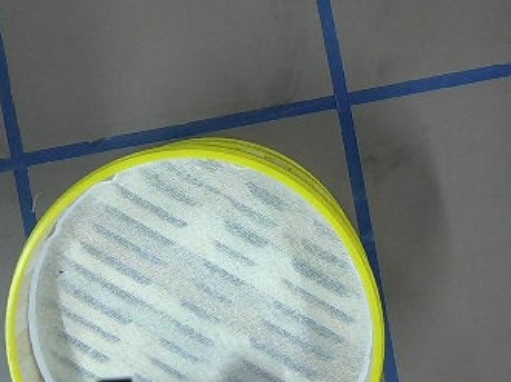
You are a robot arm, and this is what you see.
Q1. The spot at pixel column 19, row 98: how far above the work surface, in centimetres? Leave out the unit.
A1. 0.0

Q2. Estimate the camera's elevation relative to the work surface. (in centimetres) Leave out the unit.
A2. 52.9

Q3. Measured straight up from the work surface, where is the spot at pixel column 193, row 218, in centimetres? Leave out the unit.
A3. 8.5

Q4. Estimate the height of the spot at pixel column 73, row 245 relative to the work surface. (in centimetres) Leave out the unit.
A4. 8.6

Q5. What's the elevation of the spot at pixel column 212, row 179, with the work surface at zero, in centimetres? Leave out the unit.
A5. 8.8

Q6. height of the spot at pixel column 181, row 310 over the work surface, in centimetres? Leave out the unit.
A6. 8.5

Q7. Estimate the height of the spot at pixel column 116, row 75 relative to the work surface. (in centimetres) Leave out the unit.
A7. 0.0

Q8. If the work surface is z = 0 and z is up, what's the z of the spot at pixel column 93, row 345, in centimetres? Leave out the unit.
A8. 8.5

